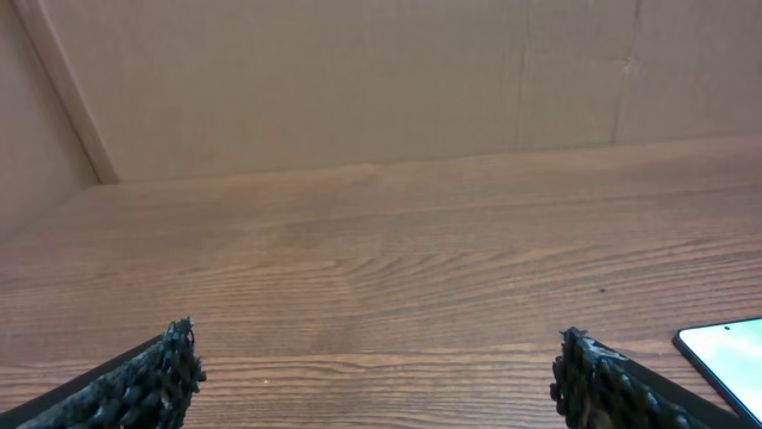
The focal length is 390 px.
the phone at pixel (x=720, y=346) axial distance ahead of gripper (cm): 12.6
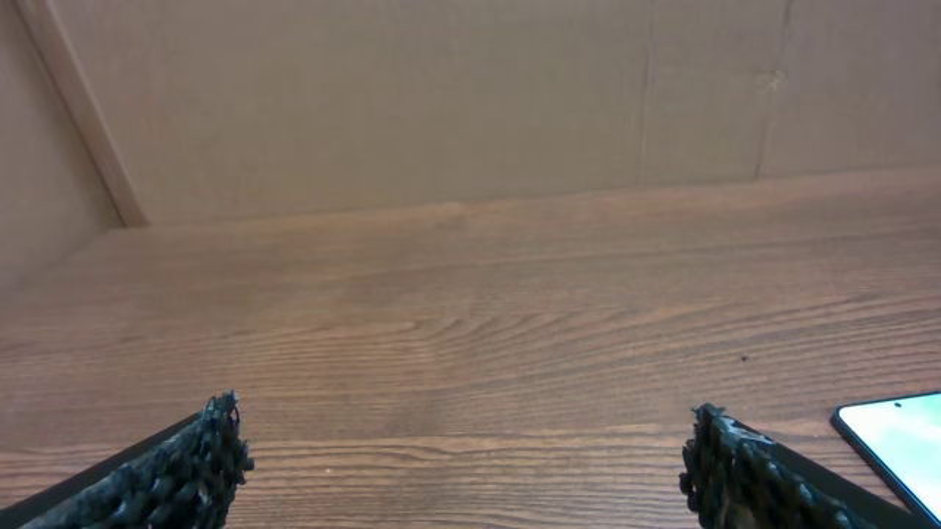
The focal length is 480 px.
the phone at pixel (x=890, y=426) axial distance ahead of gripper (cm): 12.6
